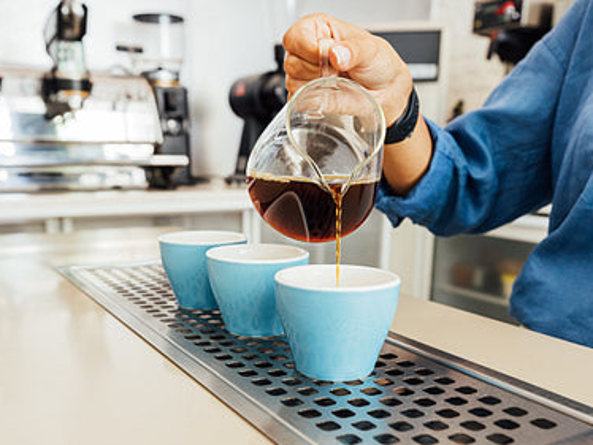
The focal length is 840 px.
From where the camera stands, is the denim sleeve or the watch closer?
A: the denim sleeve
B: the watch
B
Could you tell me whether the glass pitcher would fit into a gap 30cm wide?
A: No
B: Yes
B
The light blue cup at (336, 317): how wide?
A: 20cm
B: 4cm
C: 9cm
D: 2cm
C
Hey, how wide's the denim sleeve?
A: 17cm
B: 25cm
A
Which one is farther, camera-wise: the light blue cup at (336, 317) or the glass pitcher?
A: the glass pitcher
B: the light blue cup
A
